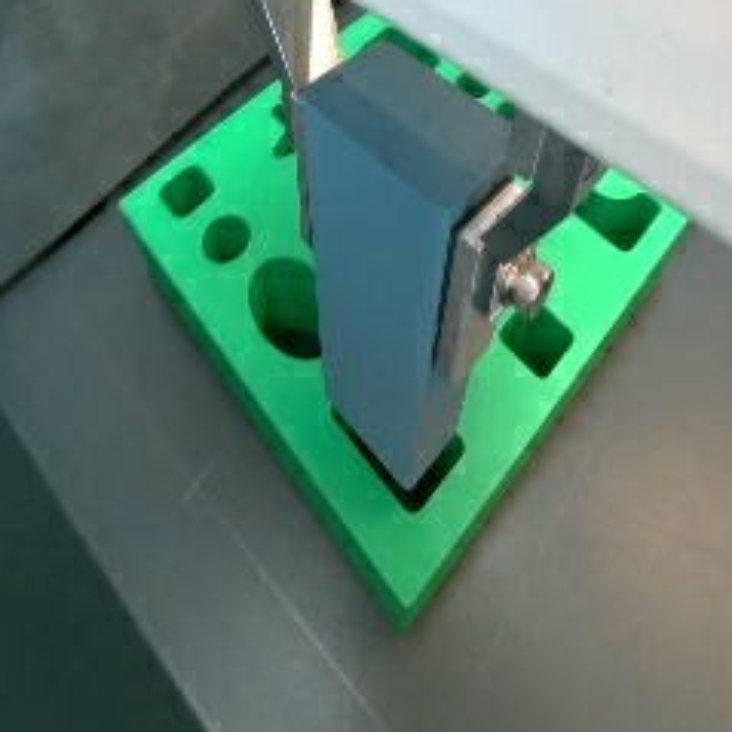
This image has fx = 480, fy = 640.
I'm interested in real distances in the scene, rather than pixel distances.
Quick check: how far is the point at x=366, y=114 from the point at x=687, y=632? approximately 22.5cm
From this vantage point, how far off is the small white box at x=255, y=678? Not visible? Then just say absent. absent
Depth to the point at x=451, y=136, please. approximately 11.5cm
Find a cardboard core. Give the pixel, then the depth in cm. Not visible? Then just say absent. absent
Does the board at x=267, y=399 fall at a range of less than 10cm from the camera? Not visible? Then just say absent. no
